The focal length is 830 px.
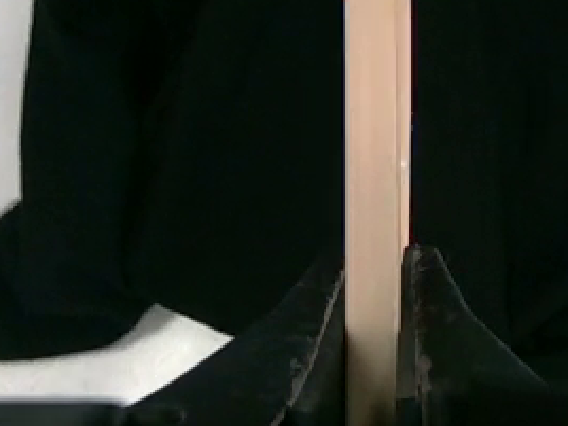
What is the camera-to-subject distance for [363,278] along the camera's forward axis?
103 millimetres

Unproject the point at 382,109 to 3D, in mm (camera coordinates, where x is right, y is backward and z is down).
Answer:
(13, -107, -13)

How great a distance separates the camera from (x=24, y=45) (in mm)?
448

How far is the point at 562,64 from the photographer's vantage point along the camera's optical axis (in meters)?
0.371

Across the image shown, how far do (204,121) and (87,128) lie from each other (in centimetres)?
5.1

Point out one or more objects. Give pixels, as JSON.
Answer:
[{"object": "shirt", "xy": [206, 71]}]

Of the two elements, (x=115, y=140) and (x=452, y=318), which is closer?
(x=452, y=318)

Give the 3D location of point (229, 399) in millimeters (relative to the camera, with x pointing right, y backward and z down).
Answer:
(-5, -82, 18)

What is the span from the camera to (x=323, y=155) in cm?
35.0

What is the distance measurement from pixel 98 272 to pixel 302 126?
0.111 metres

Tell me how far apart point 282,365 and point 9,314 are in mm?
341

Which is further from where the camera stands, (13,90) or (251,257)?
(13,90)

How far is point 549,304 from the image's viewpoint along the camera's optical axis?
362 mm

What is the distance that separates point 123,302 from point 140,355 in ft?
0.147

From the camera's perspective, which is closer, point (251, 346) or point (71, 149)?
point (251, 346)

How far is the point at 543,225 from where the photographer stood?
36.6 cm

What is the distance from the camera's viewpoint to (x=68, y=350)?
0.412 meters

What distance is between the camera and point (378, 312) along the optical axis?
10.2cm
